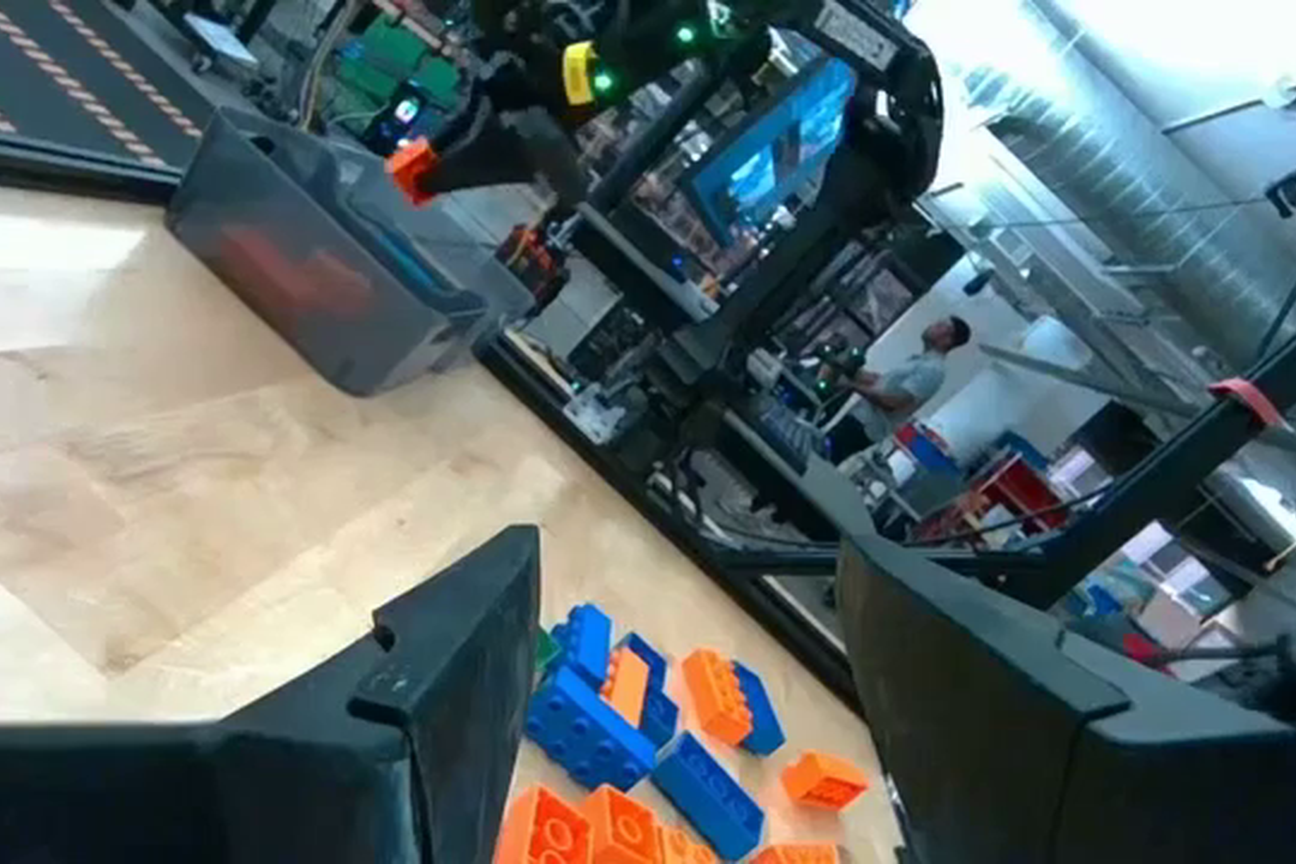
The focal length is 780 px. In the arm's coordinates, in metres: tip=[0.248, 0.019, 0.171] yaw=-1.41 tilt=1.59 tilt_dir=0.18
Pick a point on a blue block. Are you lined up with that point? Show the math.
Blue block: pixel (692, 781)
Going straight down, the gripper lands: below the picture
Gap right in the picture ≈ 0.196 m
Gap up in the picture ≈ 0.244 m
Picture right, in the arm's axes = (cos(yaw), sin(yaw)) = (cos(-1.41), sin(-1.41)) = (0.160, -0.987)
Picture up, in the arm's axes = (-sin(yaw), cos(yaw)) = (0.987, 0.160)
Move = gap right × picture right + gap up × picture up = 0.196 × (0.160, -0.987) + 0.244 × (0.987, 0.160) = (0.272, -0.154) m
Goal = tip + move = (0.248, 0.019) + (0.272, -0.154) = (0.520, -0.135) m
Distance to move = √(0.272² + (-0.154)²) = 0.313 m
Lined up (within 0.02 m)? 0.313 ≥ 0.02, so no
